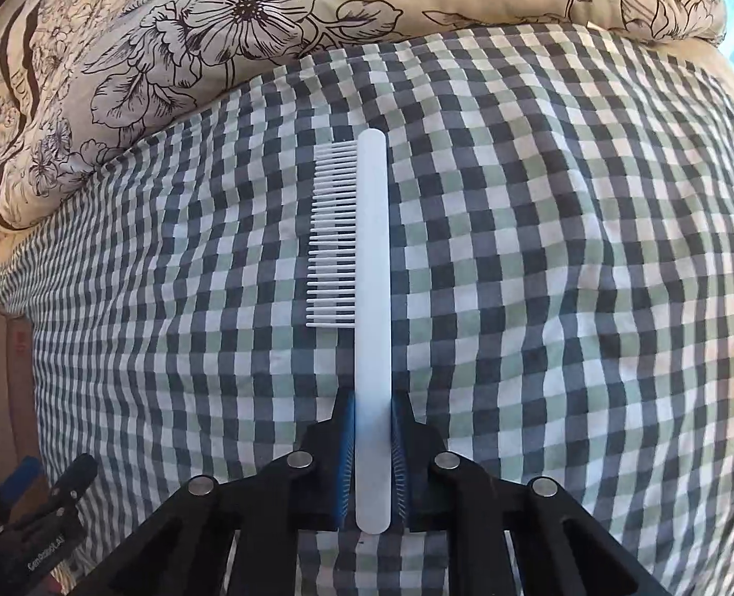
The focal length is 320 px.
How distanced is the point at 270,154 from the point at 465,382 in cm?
14.8

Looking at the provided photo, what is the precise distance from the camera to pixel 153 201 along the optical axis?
16.9cm

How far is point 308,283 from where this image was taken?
0.138 m

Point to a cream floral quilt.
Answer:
[174,53]

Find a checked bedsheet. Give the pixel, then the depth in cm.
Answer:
(581, 277), 11.6 cm

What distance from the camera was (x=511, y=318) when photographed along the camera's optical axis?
0.120 m

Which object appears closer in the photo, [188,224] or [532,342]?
[532,342]

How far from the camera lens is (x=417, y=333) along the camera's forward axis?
0.127m

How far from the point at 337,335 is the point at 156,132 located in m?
0.213

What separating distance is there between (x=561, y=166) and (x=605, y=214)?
33mm

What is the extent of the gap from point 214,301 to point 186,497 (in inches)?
4.25

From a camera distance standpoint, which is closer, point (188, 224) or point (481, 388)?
point (481, 388)

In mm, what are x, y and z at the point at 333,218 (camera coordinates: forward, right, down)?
(142, -15, -36)

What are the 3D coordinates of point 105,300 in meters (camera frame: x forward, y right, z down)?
(0.169, -0.183, -0.001)

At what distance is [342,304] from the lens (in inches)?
5.22

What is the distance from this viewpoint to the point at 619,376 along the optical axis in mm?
106

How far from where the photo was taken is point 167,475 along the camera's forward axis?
0.136 m

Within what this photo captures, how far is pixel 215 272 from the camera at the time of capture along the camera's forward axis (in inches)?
6.01
